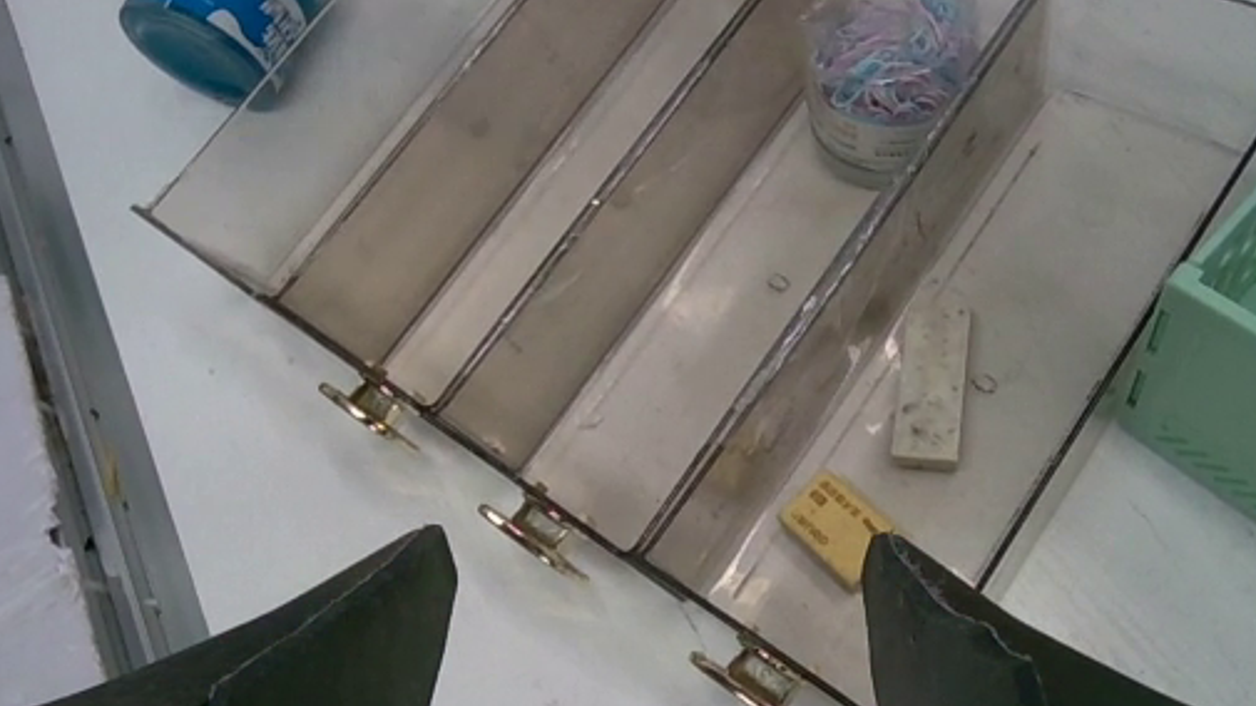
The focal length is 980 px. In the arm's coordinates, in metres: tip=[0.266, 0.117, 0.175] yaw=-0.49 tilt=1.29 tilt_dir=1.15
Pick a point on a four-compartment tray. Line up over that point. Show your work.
Four-compartment tray: pixel (600, 254)
Going straight down, the gripper lands at: (780, 686)
Offset right in the picture ≈ -0.053 m
Offset up in the picture ≈ 0.138 m
Picture right, in the arm's axes = (cos(yaw), sin(yaw)) = (cos(-0.49), sin(-0.49)) = (0.882, -0.471)
Picture up, in the arm's axes = (-sin(yaw), cos(yaw)) = (0.471, 0.882)
Move = offset right · picture right + offset up · picture up = -0.053 · (0.882, -0.471) + 0.138 · (0.471, 0.882) = (0.018, 0.147) m
Target = tip + move = (0.266, 0.117) + (0.018, 0.147) = (0.284, 0.264) m
Distance to move = √(0.018² + 0.147²) = 0.148 m
Lined up before the move (within 0.02 m)? 0.148 ≥ 0.02, so no
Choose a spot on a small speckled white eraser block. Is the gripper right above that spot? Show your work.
Small speckled white eraser block: pixel (926, 433)
Going straight down, the gripper lands at: (780, 686)
Offset right in the picture ≈ 0.044 m
Offset up in the picture ≈ 0.078 m
Picture right, in the arm's axes = (cos(yaw), sin(yaw)) = (cos(-0.49), sin(-0.49)) = (0.882, -0.471)
Picture up, in the arm's axes = (-sin(yaw), cos(yaw)) = (0.471, 0.882)
Move = offset right · picture right + offset up · picture up = 0.044 · (0.882, -0.471) + 0.078 · (0.471, 0.882) = (0.076, 0.048) m
Target = tip + move = (0.266, 0.117) + (0.076, 0.048) = (0.342, 0.165) m
Distance to move = √(0.076² + 0.048²) = 0.090 m
Lined up (within 0.02 m)? 0.090 ≥ 0.02, so no
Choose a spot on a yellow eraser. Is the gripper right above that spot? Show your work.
Yellow eraser: pixel (831, 520)
Going straight down, the gripper lands at: (780, 686)
Offset right in the picture ≈ 0.014 m
Offset up in the picture ≈ 0.053 m
Picture right, in the arm's axes = (cos(yaw), sin(yaw)) = (cos(-0.49), sin(-0.49)) = (0.882, -0.471)
Picture up, in the arm's axes = (-sin(yaw), cos(yaw)) = (0.471, 0.882)
Move = offset right · picture right + offset up · picture up = 0.014 · (0.882, -0.471) + 0.053 · (0.471, 0.882) = (0.037, 0.040) m
Target = tip + move = (0.266, 0.117) + (0.037, 0.040) = (0.303, 0.157) m
Distance to move = √(0.037² + 0.040²) = 0.054 m
Lined up (within 0.02 m)? 0.054 ≥ 0.02, so no
